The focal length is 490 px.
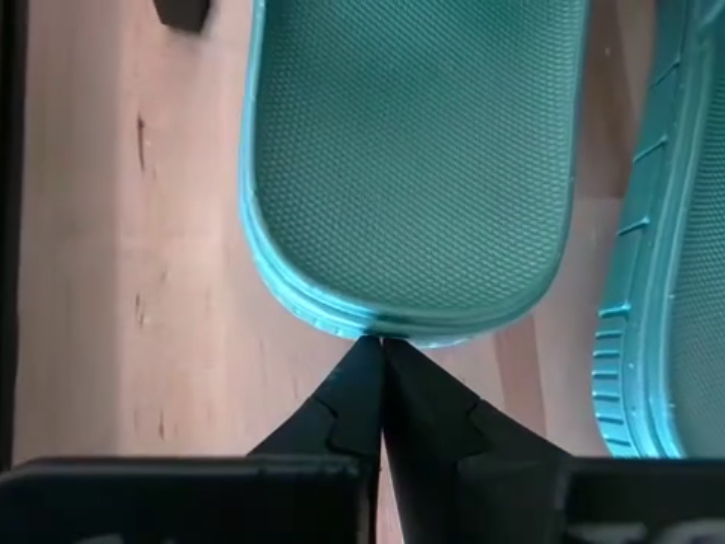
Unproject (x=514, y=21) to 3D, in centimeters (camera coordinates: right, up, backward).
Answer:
(4.1, 6.7, -13.3)

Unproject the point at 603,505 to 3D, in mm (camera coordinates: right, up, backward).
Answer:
(18, -17, -37)

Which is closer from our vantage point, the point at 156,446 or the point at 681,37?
the point at 156,446

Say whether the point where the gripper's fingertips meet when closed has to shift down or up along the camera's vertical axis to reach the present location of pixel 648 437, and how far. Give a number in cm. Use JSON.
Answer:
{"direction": "down", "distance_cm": 2.0}

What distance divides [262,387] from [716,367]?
115 millimetres

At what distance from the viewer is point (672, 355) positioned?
123 mm

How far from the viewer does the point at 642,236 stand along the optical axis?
0.133 m

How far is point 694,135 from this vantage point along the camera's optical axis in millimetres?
134

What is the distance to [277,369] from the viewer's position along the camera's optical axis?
0.126 metres

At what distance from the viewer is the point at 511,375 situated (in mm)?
138

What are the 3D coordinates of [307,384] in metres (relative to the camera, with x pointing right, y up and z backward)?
(-0.014, -0.029, -0.126)

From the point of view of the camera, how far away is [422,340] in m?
0.111

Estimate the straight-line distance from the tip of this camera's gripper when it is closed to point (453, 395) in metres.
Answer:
0.034

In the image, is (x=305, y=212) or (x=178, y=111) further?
(x=178, y=111)

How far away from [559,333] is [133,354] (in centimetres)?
11.7

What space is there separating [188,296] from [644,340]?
0.117 meters

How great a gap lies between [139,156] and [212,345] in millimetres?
55

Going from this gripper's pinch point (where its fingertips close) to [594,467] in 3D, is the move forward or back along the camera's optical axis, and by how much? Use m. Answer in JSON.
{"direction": "back", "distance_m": 0.073}

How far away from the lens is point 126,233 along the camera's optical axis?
126 mm

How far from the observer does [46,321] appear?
0.392 feet

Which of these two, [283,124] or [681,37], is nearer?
[283,124]

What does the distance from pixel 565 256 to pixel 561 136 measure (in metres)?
0.035

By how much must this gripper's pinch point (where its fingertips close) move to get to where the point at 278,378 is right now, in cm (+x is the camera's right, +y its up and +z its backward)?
(-2.8, -0.7, -1.6)

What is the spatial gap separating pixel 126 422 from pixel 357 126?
93 mm

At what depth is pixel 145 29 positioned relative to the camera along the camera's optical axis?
13.6cm
